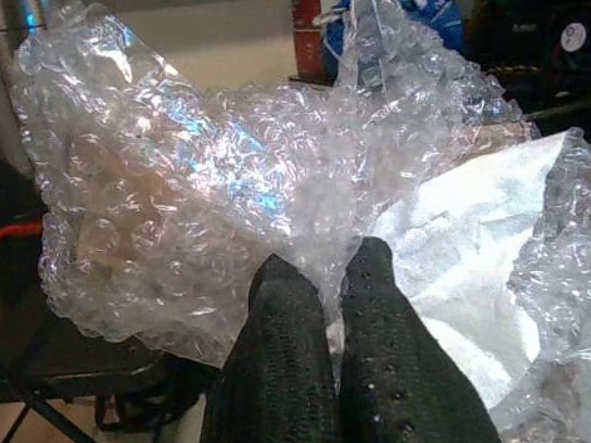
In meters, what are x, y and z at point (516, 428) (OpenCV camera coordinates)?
(0.046, 0.044, 0.106)

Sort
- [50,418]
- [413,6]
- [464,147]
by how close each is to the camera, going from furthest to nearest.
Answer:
[413,6], [50,418], [464,147]

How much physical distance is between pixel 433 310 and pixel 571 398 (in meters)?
0.034

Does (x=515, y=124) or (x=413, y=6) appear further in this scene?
(x=413, y=6)

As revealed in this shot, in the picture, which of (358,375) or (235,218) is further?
(235,218)

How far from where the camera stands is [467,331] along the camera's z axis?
111mm

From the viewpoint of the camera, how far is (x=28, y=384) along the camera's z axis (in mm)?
786

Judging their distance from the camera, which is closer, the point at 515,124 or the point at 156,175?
the point at 156,175

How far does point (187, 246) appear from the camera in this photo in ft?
0.356

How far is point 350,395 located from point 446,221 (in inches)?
2.56

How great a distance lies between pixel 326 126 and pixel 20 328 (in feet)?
3.128

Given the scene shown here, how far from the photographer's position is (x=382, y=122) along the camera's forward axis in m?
0.120

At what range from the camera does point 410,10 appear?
3.586ft

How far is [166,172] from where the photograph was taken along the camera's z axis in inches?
4.22

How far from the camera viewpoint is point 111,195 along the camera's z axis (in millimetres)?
113

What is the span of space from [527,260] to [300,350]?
0.081 m

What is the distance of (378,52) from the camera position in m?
0.128

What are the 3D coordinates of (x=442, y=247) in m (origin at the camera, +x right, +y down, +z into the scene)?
(0.033, 0.006, 0.117)

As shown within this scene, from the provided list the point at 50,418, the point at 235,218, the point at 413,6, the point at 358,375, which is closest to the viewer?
the point at 358,375

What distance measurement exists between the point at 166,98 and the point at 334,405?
0.266ft

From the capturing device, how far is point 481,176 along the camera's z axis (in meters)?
0.125

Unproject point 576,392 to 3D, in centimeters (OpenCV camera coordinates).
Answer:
(6.0, 3.7, 11.0)

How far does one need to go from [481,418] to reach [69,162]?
0.100m
